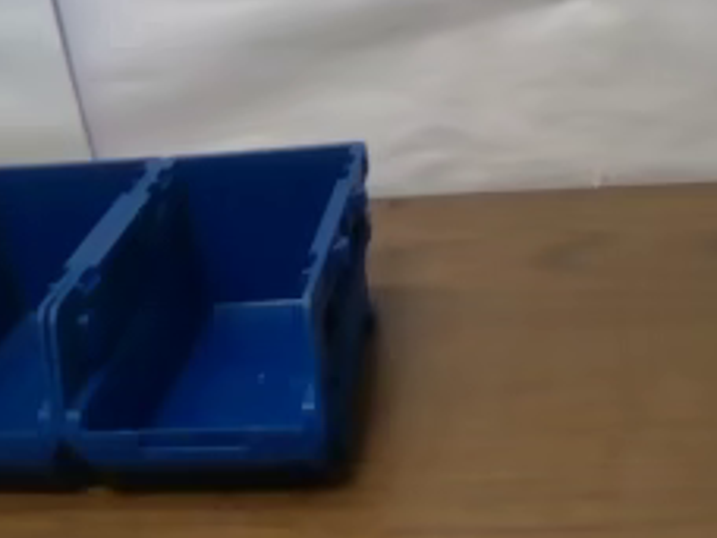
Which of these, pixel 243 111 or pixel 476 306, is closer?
pixel 476 306

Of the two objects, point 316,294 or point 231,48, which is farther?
point 231,48

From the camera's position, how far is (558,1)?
0.538 meters

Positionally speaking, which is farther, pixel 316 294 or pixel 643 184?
pixel 643 184

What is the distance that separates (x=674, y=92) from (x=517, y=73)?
0.281ft

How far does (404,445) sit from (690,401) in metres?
0.117

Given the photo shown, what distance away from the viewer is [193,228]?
19.26 inches

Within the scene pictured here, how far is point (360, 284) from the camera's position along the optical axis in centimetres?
44.2

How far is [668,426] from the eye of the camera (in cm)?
39.8

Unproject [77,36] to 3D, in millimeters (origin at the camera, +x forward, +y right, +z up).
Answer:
(586, -156, 129)

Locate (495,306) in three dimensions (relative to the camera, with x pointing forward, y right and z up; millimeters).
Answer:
(497, 67, -19)

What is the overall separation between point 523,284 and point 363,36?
0.528 feet

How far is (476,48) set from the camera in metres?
0.555

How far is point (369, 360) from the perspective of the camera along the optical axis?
1.524 feet

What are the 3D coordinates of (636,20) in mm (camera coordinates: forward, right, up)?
(540, 145, 129)

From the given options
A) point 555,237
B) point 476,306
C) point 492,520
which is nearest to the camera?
point 492,520

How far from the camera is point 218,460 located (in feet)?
1.221

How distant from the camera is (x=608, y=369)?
0.439 meters

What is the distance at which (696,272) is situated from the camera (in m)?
0.506

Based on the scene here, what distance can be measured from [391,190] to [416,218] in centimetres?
2.4

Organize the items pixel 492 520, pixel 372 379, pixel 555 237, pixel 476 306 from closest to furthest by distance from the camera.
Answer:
pixel 492 520 < pixel 372 379 < pixel 476 306 < pixel 555 237

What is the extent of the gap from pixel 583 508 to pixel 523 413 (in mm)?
62

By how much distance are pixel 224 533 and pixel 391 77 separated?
0.947 feet
